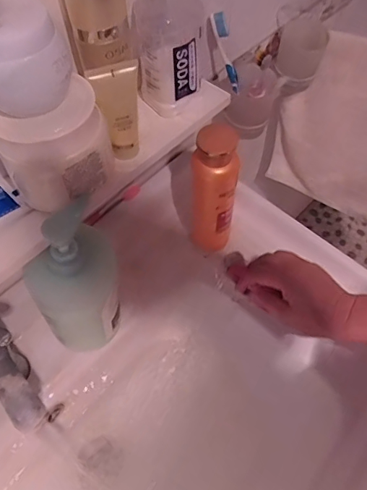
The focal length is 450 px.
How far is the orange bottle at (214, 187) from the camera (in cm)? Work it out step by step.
Endpoints: (216, 122), (214, 252)
Real size: about 17.2 cm
Apparent size = sqrt((216 - 214)^2 + (252 - 122)^2) = 130 px
Distance from the camera = focal length * real size / apparent size = 450 * 17.2 / 130 = 59.5 cm
